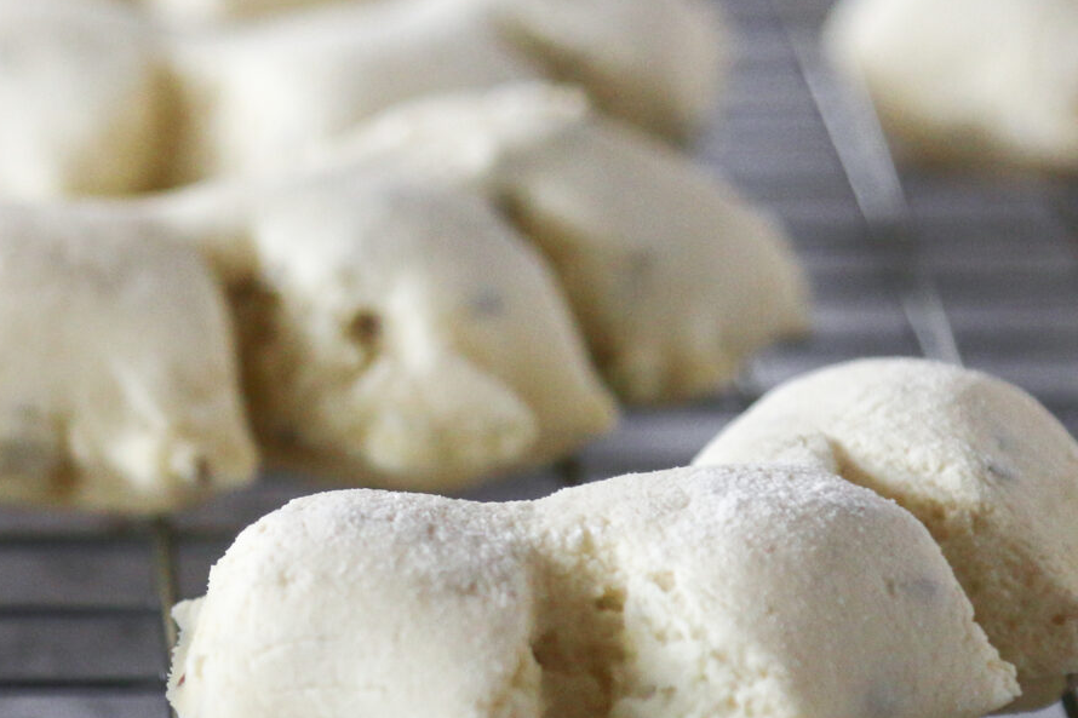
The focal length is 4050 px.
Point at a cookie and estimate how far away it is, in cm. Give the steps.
Position in the image: (578, 655)
Endpoints: (177, 670), (987, 648)
Apparent size = √((987 - 177)² + (670 - 648)²) = 810 px
Physical size ≈ 5.4 cm
Distance = focal length × physical size / apparent size = 4050 × 5.4 / 810 = 27.0 cm
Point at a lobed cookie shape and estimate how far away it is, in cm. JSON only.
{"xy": [320, 314], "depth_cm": 31.4}
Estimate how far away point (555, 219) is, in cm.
32.9
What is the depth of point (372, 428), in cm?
31.4
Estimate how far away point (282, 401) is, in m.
0.316
